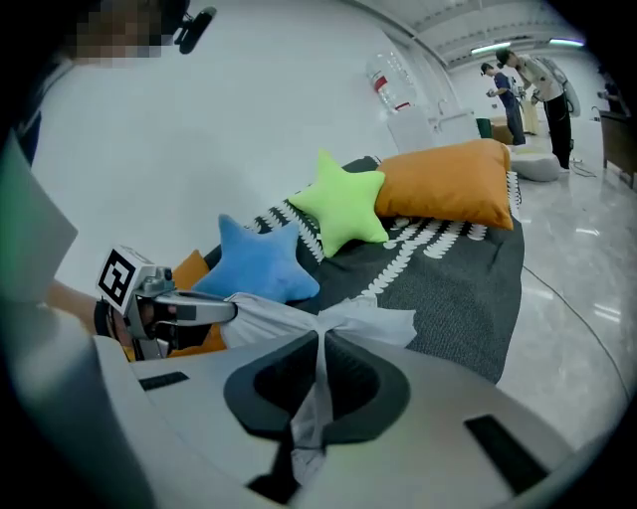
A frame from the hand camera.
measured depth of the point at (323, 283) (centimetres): 47.0
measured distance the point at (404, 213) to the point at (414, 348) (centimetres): 38.3
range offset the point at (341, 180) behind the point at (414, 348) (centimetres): 25.4
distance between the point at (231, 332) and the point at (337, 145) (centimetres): 88.7
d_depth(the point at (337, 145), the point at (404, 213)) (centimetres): 26.1
